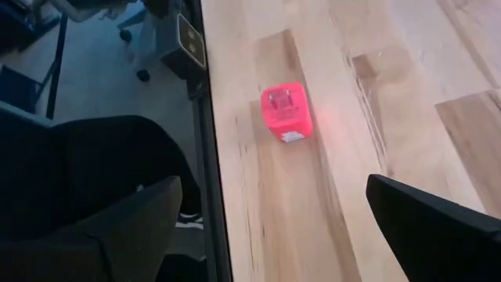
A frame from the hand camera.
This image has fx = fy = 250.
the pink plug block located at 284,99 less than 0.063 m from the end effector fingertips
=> nope
